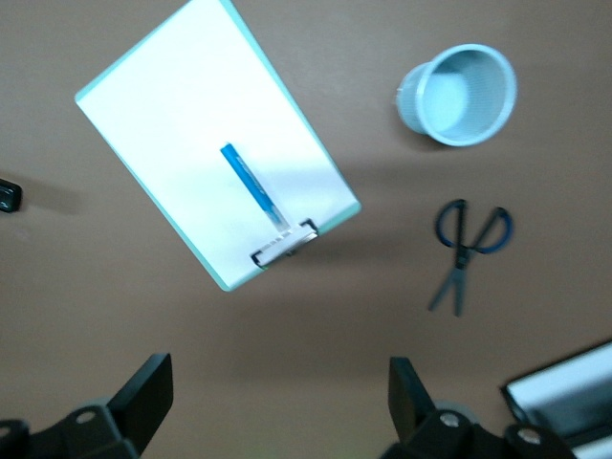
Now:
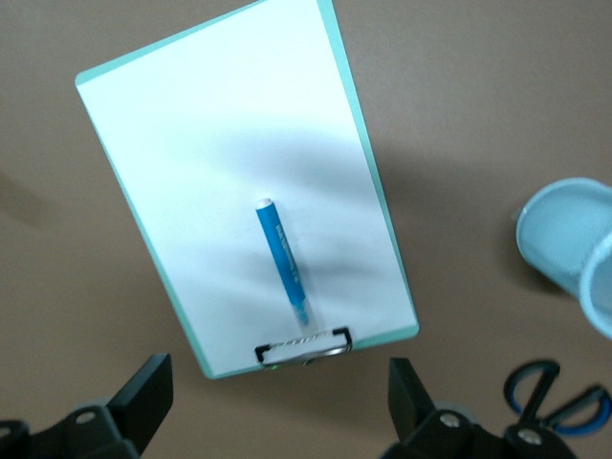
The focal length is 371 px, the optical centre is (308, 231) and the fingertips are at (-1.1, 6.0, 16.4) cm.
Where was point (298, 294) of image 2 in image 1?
[267, 202]
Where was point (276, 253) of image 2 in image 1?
[243, 177]
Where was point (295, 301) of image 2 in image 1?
[266, 208]
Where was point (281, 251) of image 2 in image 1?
[245, 174]
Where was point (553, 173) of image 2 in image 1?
[412, 60]
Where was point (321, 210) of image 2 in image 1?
[264, 138]
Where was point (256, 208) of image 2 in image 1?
[220, 149]
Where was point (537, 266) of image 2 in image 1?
[422, 130]
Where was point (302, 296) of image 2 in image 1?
[270, 203]
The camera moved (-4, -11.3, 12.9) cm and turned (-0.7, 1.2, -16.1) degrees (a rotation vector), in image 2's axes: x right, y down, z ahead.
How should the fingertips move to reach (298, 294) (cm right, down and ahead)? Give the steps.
Match in image 1: (267, 202)
Lens distortion: small
Corrected for the turn = (267, 202) rotated by (0.7, -1.2, 16.1) degrees = (269, 186)
Shift in y = 186 - 294 = -108 px
Pixels from centre = 186 - 231 = -45 px
Depth = (focal length * move down - pixels from centre * move ahead) / shift = (371 * (-11.3) - (-45) * 12.9) / (-108) = (-4192.3 - (-580.5)) / (-108) = -3611.8 / (-108) = 33.4 cm
Right of the camera = (x - centre x) * depth / focal length = (298 - 308) * 33.4 / 371 = -0.9 cm
Down from the camera = (y - centre y) * depth / focal length = (294 - 231) * 33.4 / 371 = 5.7 cm
Offset = (right, down, depth) - fingertips = (-0.9, 5.7, 33.4) - (-1.1, 6.0, 16.4) = (0.2, -0.3, 17.0) cm
If I closed now, would that point be between the fingertips? no
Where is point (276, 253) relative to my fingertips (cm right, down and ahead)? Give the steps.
Match in image 1: (243, 177)
Lens distortion: small
Corrected for the turn = (243, 177) rotated by (0.7, -1.2, 16.1) degrees = (253, 155)
Shift in y = 155 - 253 = -98 px
Pixels from centre = 155 - 231 = -76 px
Depth = (focal length * move down - pixels from centre * move ahead) / shift = (371 * (-11.3) - (-76) * 12.9) / (-98) = (-4192.3 - (-980.4)) / (-98) = -3211.9 / (-98) = 32.8 cm
Right of the camera = (x - centre x) * depth / focal length = (276 - 308) * 32.8 / 371 = -2.8 cm
Down from the camera = (y - centre y) * depth / focal length = (253 - 231) * 32.8 / 371 = 1.9 cm
Offset = (right, down, depth) - fingertips = (-2.8, 1.9, 32.8) - (-1.1, 6.0, 16.4) = (-1.7, -4.1, 16.4) cm
If I closed now, would that point be between the fingertips? no
